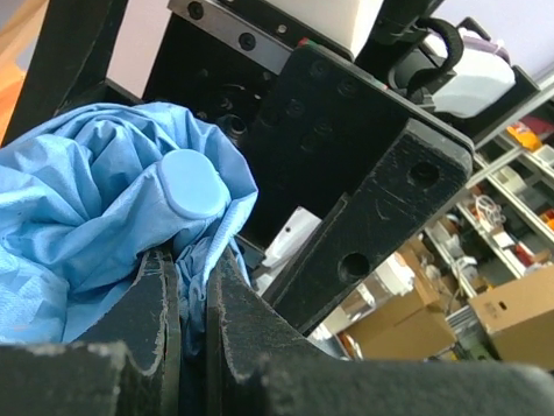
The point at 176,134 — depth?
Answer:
0.136 m
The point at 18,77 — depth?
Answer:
0.649 m
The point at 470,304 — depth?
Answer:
3.916 m
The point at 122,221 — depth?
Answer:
0.122 m
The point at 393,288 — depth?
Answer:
0.896 m
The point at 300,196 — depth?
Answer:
0.174 m
